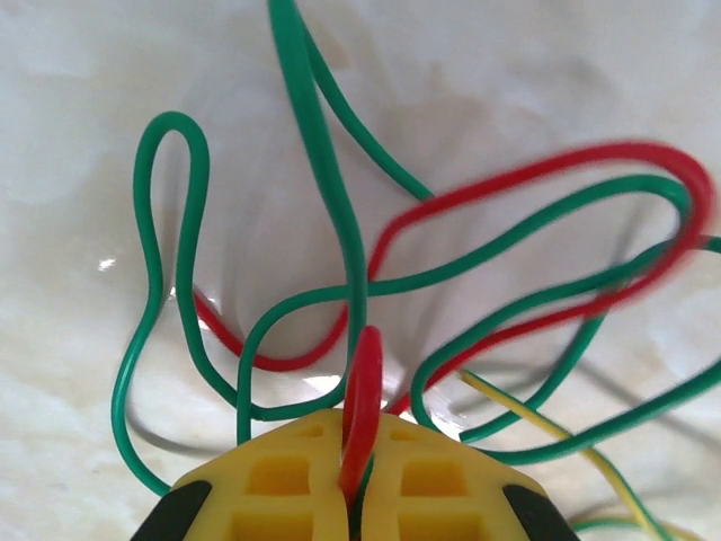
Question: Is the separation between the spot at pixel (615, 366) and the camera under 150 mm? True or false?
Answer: True.

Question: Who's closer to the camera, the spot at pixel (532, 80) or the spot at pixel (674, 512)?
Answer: I'd say the spot at pixel (532, 80).

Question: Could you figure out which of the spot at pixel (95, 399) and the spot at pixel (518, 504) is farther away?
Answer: That would be the spot at pixel (95, 399).

